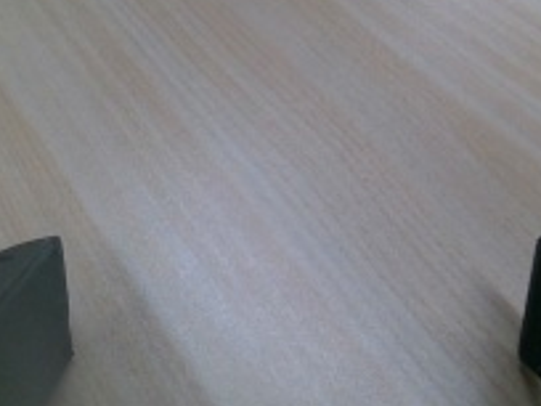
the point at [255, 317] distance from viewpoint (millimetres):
106
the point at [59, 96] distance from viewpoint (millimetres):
132
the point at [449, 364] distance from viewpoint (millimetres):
103
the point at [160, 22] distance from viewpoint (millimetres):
146
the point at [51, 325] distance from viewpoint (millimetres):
82
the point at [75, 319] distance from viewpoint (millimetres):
105
